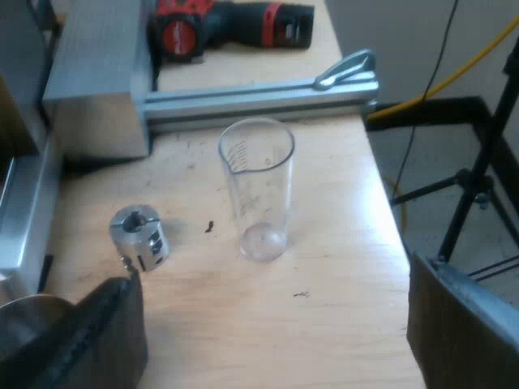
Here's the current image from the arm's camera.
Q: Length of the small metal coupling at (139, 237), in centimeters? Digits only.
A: 6
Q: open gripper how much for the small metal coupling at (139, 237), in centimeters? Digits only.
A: 4
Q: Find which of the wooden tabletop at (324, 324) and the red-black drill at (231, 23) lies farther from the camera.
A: red-black drill
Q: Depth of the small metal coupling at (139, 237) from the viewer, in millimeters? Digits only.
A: 394
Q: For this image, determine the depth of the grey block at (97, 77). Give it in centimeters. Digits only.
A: 46
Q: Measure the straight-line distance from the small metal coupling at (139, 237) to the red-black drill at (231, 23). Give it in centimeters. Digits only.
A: 34
